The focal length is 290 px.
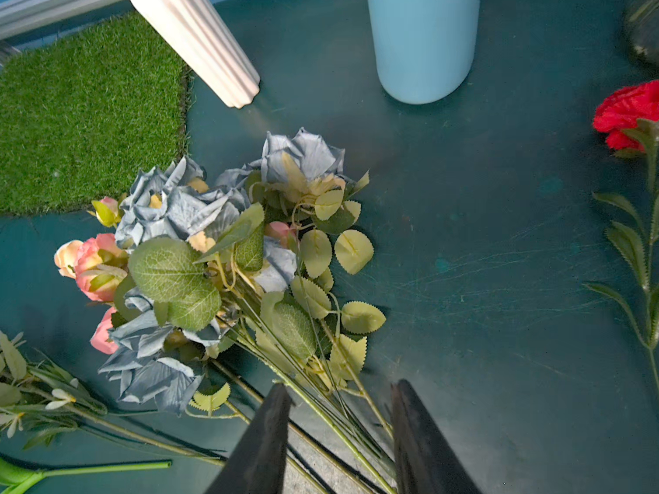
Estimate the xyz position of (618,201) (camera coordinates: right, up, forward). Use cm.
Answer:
(23.3, 3.4, 23.1)

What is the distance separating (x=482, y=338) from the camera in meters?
0.253

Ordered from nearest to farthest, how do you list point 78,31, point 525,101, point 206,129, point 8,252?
point 525,101 < point 206,129 < point 8,252 < point 78,31

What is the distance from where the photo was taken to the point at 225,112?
39.8 centimetres

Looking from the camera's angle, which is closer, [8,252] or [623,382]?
[623,382]

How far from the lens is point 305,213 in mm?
289

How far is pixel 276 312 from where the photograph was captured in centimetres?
25.6

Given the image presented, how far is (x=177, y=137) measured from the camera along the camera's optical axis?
407 millimetres

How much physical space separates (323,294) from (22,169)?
0.582 m

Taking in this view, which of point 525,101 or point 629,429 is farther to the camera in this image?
point 525,101

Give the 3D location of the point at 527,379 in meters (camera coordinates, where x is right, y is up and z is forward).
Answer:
(0.160, -0.100, 0.238)

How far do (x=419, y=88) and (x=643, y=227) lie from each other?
21.3cm

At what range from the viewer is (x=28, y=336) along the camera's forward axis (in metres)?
0.410

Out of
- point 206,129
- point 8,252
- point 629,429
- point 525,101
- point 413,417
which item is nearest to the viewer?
point 413,417

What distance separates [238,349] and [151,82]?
408 millimetres

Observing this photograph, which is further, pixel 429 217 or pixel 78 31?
pixel 78 31

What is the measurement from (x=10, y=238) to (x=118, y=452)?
38.0 cm

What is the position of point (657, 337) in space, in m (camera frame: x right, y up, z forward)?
(0.238, -0.062, 0.212)

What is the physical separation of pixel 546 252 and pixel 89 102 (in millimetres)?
673

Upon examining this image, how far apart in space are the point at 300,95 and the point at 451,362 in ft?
1.071

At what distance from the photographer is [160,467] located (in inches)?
12.32

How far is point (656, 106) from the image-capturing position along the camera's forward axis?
208 millimetres

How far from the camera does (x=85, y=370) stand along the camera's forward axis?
0.369m
